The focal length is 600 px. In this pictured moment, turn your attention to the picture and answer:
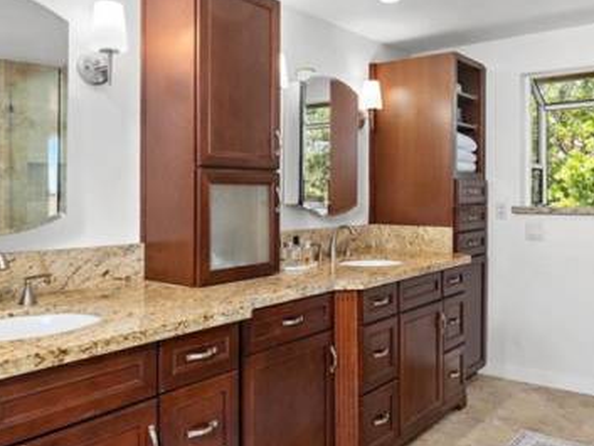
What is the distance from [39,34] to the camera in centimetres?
219

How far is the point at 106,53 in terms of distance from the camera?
238 cm

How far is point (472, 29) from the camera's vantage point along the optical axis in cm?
385

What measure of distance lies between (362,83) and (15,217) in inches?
98.7

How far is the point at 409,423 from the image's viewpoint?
2.98 m

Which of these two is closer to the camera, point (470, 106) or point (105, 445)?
point (105, 445)

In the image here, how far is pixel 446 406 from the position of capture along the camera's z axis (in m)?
3.35

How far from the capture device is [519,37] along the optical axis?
3.96 meters

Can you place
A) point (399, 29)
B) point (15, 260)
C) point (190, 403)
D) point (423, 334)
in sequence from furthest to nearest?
point (399, 29), point (423, 334), point (15, 260), point (190, 403)

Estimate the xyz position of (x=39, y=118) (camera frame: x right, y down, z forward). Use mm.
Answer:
(-950, -390, 2213)

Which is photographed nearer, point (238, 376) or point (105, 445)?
point (105, 445)

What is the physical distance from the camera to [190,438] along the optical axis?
1831mm

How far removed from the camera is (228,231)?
2.59m

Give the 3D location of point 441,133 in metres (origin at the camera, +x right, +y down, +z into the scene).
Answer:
(0.92, -0.57, 3.72)

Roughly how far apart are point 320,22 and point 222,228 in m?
1.71

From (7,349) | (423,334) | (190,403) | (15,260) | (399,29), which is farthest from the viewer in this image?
(399,29)

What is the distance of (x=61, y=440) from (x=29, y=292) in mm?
688

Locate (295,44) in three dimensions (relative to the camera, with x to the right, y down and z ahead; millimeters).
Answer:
(-6, -1047, 3441)

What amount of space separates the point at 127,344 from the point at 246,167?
1147 mm

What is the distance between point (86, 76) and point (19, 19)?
1.04 feet

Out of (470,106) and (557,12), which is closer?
(557,12)

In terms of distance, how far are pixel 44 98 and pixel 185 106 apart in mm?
520

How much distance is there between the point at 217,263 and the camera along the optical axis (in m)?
2.51
